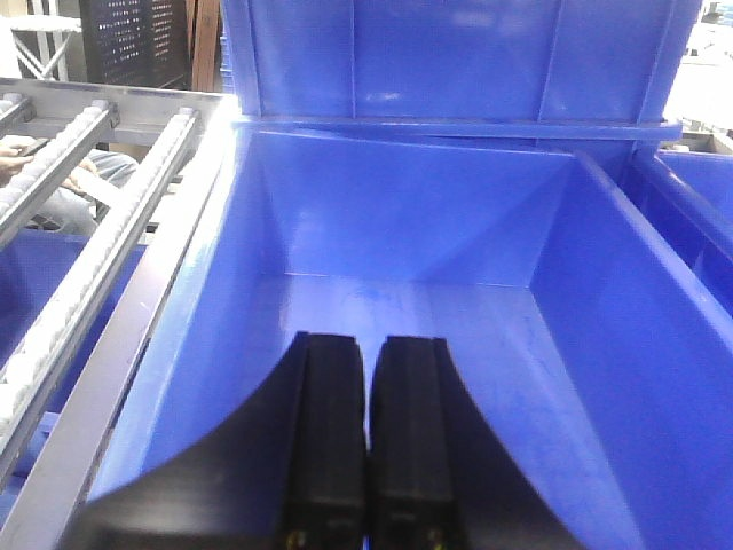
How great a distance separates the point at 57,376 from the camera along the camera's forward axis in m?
0.54

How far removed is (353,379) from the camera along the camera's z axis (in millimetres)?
99

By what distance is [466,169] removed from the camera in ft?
1.87

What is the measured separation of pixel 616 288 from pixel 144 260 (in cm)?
38.7

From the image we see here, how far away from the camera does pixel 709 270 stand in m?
0.46

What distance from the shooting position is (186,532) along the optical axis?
61 millimetres

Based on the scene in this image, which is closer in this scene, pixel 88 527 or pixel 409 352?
pixel 88 527

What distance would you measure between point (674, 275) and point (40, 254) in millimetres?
845

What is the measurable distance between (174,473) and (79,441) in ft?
0.98

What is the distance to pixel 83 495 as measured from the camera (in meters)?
0.30

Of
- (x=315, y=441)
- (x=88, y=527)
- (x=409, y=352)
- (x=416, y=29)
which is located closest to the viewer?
(x=88, y=527)

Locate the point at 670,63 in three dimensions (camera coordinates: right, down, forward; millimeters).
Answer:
(306, -179, 544)

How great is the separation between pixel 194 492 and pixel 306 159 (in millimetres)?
511

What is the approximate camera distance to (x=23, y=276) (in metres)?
0.90

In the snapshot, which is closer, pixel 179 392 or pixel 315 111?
pixel 179 392

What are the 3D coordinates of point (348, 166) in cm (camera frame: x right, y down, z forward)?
(-0.2, -8.4, 56.8)

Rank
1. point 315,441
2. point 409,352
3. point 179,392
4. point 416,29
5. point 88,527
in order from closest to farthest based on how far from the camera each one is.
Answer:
point 88,527, point 315,441, point 409,352, point 179,392, point 416,29

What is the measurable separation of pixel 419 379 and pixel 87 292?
1.994ft

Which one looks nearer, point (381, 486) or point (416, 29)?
point (381, 486)

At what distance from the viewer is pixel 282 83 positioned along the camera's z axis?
0.57 metres

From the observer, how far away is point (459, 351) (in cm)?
55.4

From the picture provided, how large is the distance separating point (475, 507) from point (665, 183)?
1.811 feet

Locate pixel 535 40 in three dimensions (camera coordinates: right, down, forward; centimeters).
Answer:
(17.5, -19.9, 53.9)
